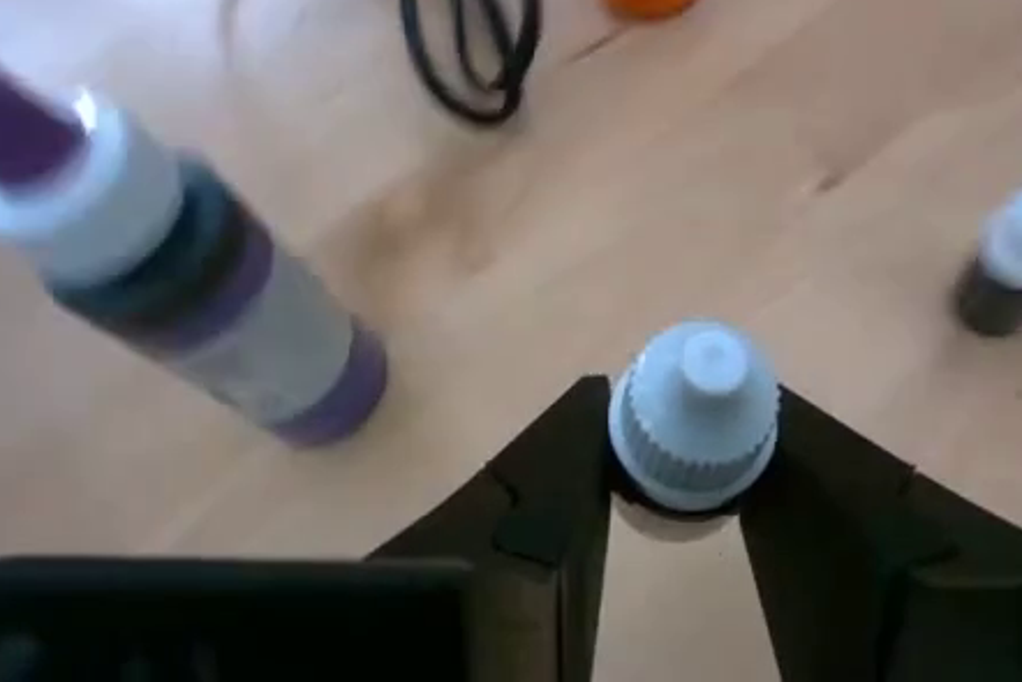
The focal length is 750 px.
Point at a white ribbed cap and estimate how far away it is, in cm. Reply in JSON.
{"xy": [692, 405], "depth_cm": 7.3}
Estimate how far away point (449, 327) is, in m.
0.203
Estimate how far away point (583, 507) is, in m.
0.070
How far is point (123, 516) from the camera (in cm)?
19.1
